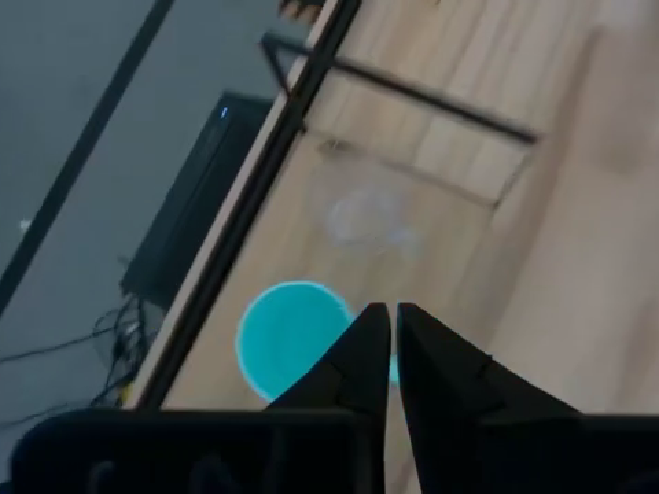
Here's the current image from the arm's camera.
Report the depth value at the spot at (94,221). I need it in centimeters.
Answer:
144.6 cm
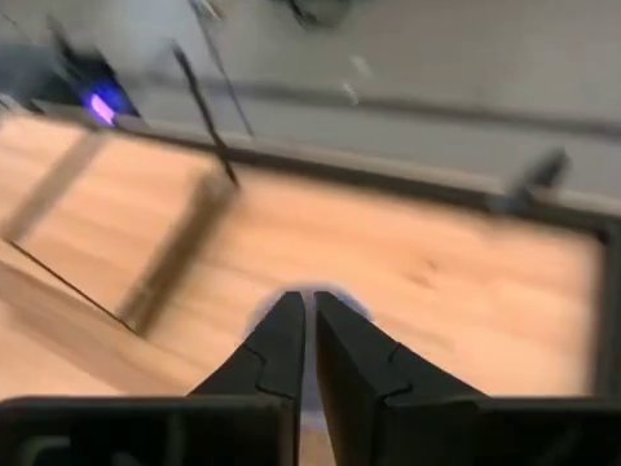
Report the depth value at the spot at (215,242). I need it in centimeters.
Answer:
44.6 cm
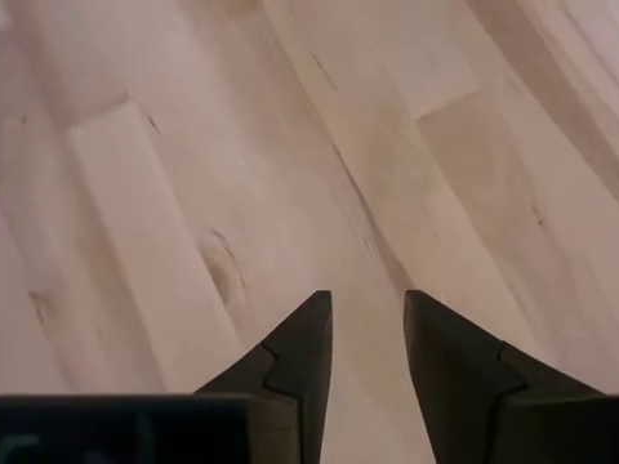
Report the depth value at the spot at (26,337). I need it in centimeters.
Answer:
22.8 cm
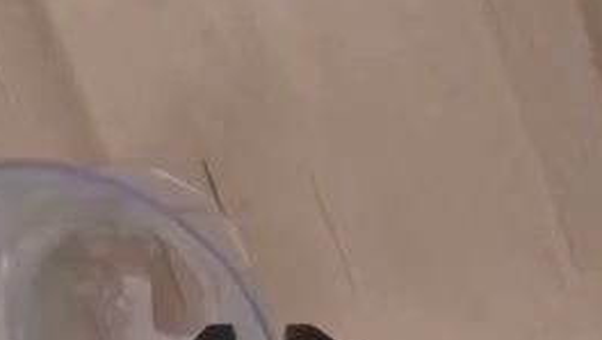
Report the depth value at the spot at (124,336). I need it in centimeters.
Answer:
16.8 cm
